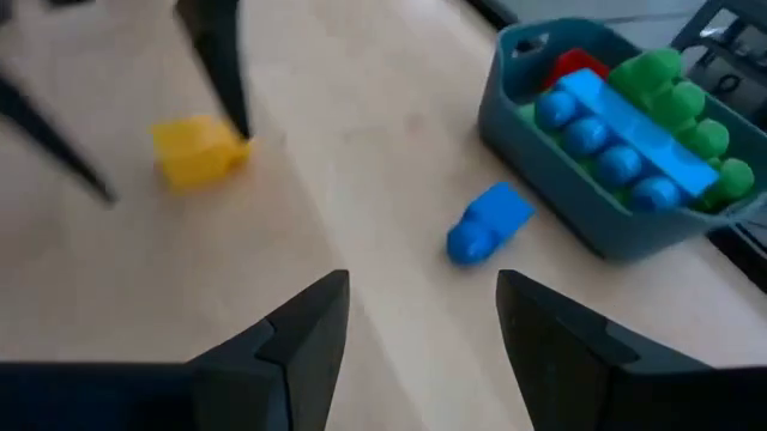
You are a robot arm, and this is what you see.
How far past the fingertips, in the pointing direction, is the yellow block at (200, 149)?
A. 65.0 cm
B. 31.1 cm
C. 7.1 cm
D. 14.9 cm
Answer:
D.
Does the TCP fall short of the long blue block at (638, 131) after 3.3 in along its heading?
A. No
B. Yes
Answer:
B.
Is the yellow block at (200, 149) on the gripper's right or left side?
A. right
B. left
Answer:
B.
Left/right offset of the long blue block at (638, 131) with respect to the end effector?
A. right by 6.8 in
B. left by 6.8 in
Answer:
A.
